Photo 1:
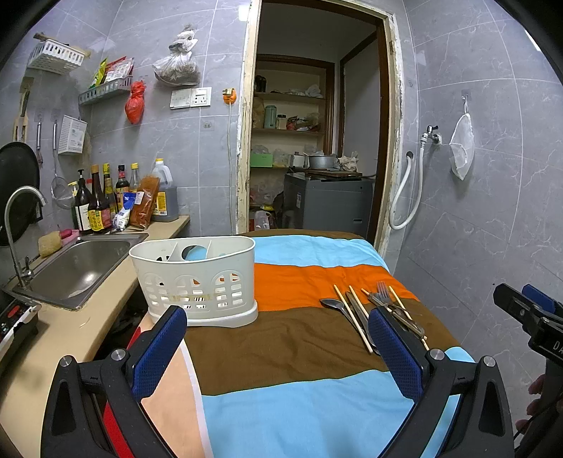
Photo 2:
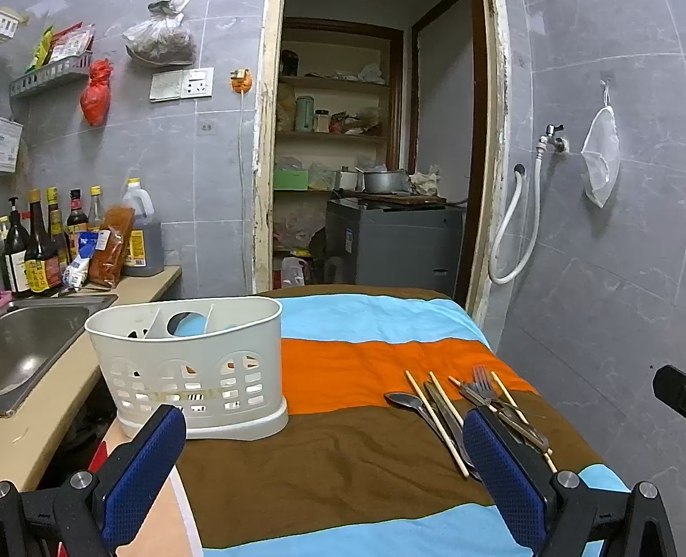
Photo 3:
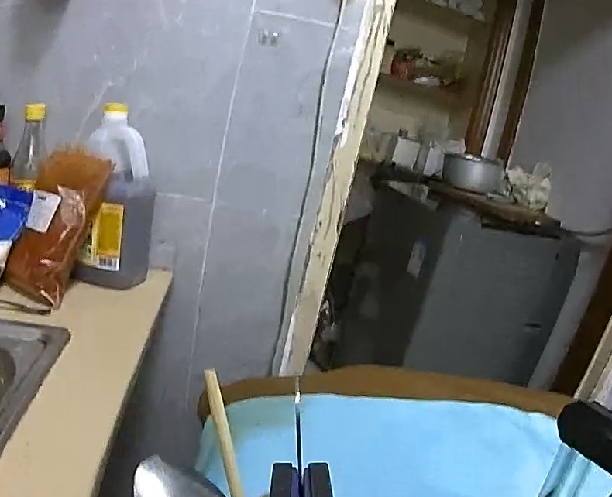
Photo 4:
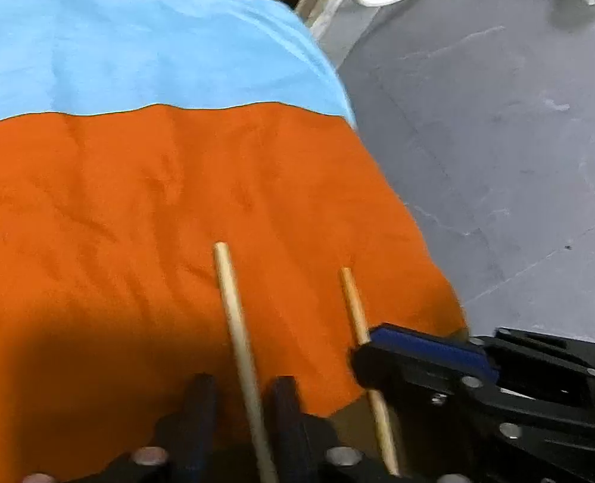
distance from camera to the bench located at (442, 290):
20.3 cm
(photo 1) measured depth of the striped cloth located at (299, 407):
18.2 cm
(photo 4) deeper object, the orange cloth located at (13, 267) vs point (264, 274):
Point (264, 274)
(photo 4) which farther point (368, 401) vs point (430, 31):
Point (430, 31)
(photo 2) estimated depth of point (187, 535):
17.8 cm
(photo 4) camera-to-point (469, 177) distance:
62.8 cm
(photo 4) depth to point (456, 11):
55.5 cm
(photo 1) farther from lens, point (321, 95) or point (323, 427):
Point (321, 95)
